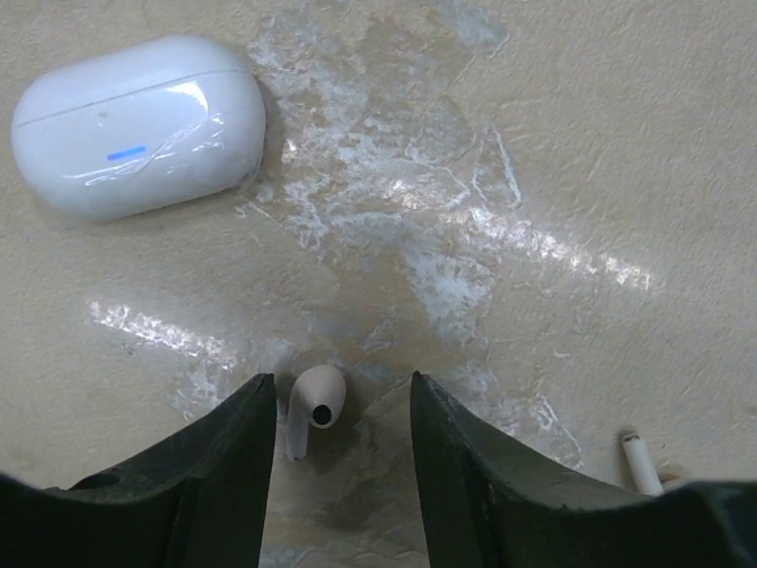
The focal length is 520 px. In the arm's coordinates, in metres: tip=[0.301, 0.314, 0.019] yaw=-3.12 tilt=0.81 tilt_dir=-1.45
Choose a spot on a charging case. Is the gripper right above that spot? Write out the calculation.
Charging case: at (147, 125)
Spot straight below the gripper: (342, 385)
Gap right in the picture ≈ -0.046 m
Gap up in the picture ≈ 0.068 m
Picture right, in the arm's axes = (cos(yaw), sin(yaw)) = (cos(-3.12), sin(-3.12)) = (-1.000, -0.022)
Picture up, in the arm's axes = (-sin(yaw), cos(yaw)) = (0.022, -1.000)
Move = gap right × picture right + gap up × picture up = -0.046 × (-1.000, -0.022) + 0.068 × (0.022, -1.000) = (0.047, -0.067) m
Goal = tip + move = (0.301, 0.314) + (0.047, -0.067) = (0.348, 0.247) m
Distance to move = √(0.047² + (-0.067)²) = 0.082 m
Lined up (within 0.02 m)? 0.082 ≥ 0.02, so no
